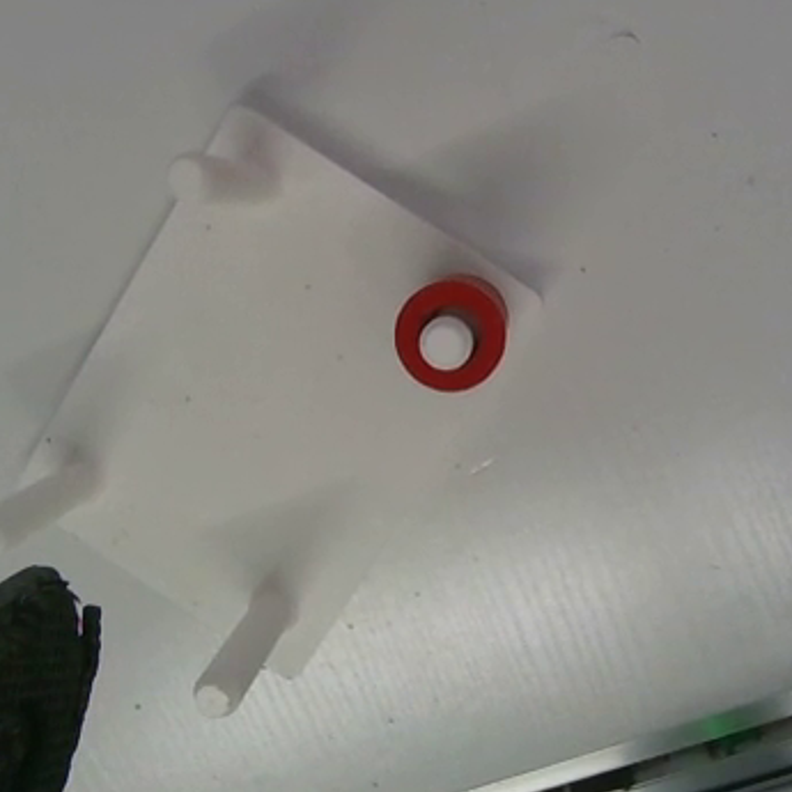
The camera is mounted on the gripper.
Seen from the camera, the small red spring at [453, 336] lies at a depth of 233mm.
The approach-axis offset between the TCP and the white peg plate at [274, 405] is 184mm.
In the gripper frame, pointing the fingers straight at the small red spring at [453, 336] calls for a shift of 4mm right and 37mm down.
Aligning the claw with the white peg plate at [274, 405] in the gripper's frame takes 54mm left and 88mm down.
